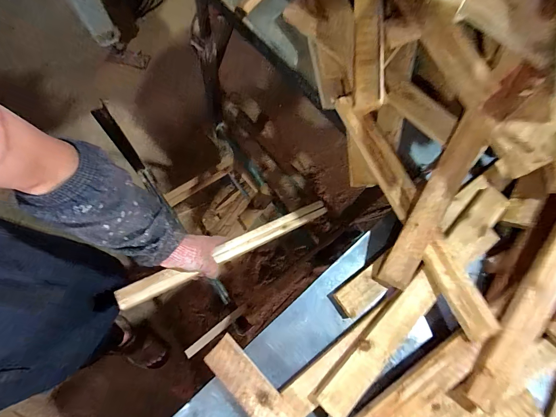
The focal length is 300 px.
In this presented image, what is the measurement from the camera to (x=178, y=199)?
3.461ft

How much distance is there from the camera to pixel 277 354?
48.2 cm

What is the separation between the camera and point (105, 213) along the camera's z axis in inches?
15.43

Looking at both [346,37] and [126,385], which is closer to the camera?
[346,37]

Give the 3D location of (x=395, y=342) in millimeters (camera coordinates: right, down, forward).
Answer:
(190, 215, 475)

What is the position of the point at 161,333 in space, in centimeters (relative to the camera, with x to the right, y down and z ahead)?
(-42.1, 45.1, 106.9)

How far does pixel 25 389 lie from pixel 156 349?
0.517 metres

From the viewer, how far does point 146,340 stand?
3.465 ft

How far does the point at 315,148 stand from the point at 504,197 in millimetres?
871

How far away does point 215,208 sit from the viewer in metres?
1.247

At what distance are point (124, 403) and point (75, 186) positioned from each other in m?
0.966

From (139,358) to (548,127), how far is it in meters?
1.229

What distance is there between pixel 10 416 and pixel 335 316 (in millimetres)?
1203

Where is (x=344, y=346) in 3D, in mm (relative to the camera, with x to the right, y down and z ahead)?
(108, 225, 482)

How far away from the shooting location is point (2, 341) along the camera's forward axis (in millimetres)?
479

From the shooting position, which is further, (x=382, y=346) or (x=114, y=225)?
(x=382, y=346)

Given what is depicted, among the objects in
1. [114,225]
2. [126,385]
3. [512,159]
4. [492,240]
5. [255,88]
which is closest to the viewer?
[114,225]

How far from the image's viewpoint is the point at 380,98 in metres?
0.485

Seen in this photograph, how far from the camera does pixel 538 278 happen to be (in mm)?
481

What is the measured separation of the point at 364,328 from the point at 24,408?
1211 millimetres

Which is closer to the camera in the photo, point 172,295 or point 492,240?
point 492,240

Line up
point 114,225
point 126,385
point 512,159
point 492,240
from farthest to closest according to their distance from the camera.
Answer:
point 126,385
point 492,240
point 512,159
point 114,225

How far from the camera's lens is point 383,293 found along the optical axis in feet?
1.678
